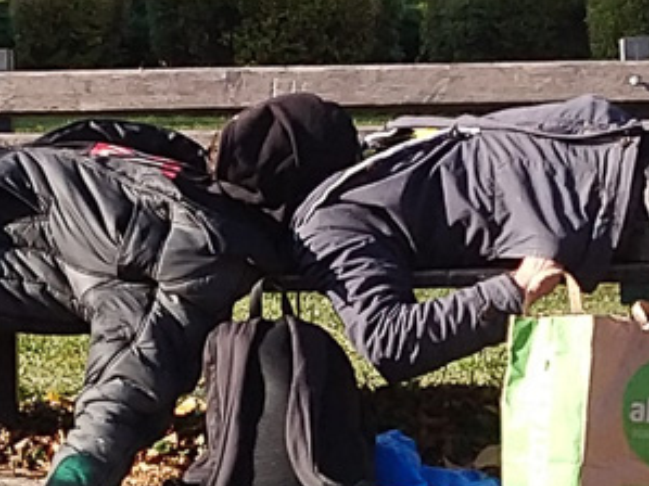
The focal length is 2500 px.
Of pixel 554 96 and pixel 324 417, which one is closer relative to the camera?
pixel 324 417

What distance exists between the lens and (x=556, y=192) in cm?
567

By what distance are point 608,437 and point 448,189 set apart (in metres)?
0.78

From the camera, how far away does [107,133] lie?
600 centimetres

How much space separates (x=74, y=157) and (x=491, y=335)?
110cm

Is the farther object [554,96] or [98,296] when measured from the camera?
[554,96]

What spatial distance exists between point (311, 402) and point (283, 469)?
6.1 inches

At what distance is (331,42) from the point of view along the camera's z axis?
18.8m

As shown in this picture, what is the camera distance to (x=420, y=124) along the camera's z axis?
6221 mm

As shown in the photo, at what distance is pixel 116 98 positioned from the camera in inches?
254

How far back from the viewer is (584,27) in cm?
1840

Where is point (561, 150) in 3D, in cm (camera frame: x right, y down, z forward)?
(54, -21, 573)

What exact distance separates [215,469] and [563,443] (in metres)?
0.73

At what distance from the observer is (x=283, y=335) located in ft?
17.5

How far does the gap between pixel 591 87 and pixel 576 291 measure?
1.26 meters

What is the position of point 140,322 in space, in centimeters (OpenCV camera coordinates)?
(-40, 17, 547)

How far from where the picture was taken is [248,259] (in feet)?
18.2

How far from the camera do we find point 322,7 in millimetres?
18654

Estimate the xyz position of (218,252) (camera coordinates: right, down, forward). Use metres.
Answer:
(-0.23, 0.02, 5.50)

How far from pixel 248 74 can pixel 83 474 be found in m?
1.55
